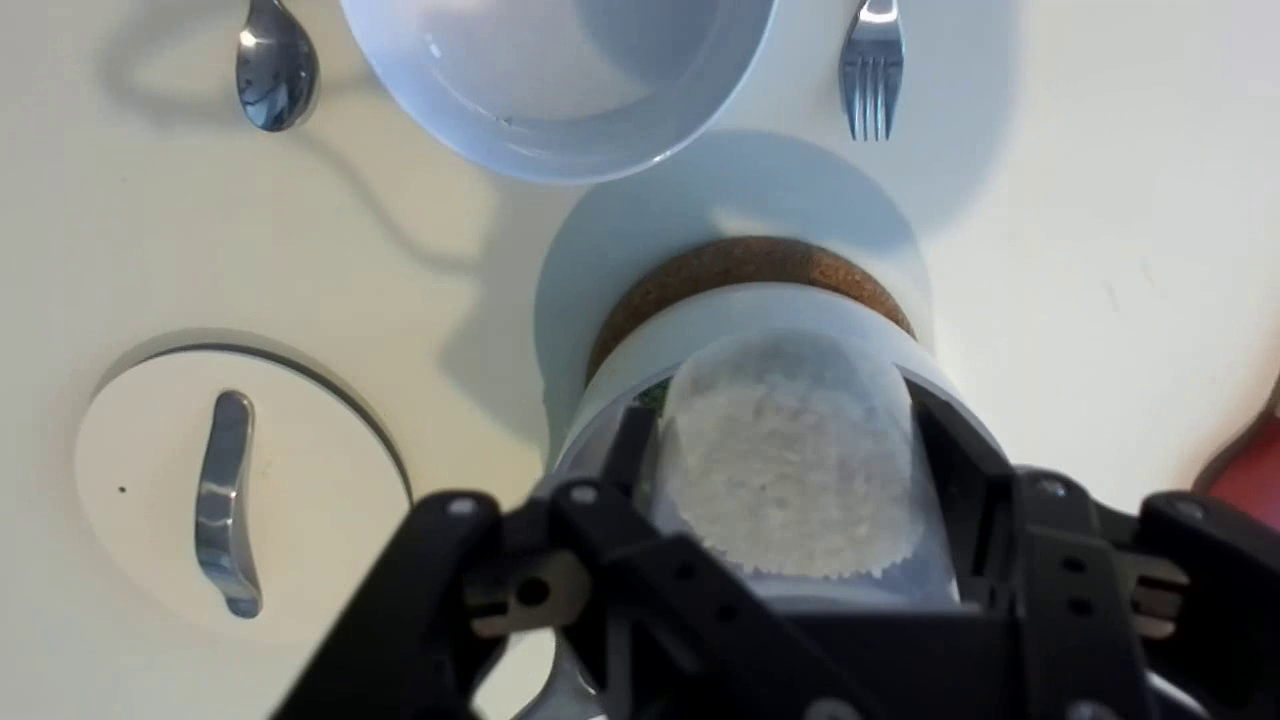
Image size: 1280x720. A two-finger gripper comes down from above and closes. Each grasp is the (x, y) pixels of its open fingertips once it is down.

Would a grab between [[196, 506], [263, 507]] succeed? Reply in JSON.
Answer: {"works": true}

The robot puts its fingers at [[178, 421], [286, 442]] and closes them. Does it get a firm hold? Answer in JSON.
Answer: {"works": false, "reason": "off_balance"}

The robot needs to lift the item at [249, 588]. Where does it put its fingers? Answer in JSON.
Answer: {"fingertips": [[179, 500], [280, 512]]}

